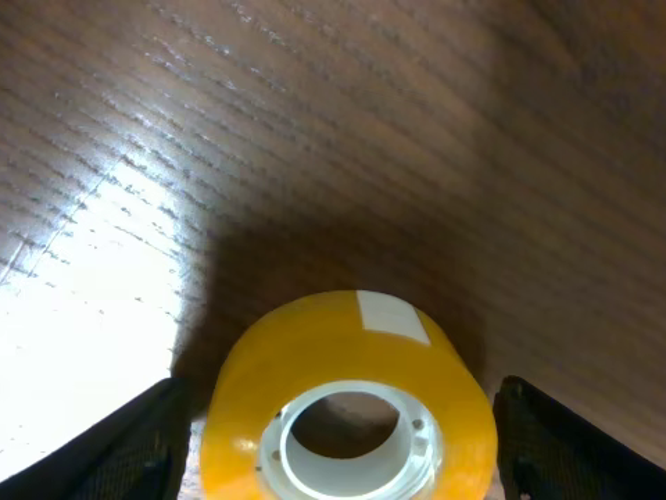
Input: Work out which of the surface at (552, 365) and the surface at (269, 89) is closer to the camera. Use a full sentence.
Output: Of the surface at (552, 365) and the surface at (269, 89), nearest the camera position is the surface at (269, 89).
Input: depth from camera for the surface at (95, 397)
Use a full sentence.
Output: The distance between the lens and the surface at (95, 397) is 9.7cm.
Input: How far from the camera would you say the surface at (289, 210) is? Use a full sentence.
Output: The range from the camera to the surface at (289, 210) is 8.9cm.
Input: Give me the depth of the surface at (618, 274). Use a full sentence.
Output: The range from the camera to the surface at (618, 274) is 9.8cm.
